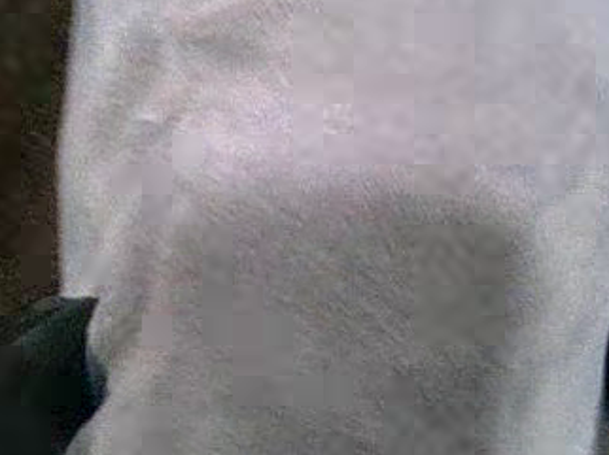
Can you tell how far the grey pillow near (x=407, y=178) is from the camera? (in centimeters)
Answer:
approx. 6.9 centimeters
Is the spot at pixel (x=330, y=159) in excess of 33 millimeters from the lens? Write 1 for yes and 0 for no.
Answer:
1
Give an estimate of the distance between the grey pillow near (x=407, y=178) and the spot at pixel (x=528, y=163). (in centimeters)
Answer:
approx. 1.2 centimeters
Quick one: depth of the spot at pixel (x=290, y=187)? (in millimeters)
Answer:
approx. 69 millimeters
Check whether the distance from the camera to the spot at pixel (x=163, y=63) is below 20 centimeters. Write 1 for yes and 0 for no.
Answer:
1
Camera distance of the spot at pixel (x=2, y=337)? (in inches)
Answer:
approx. 3.0 inches
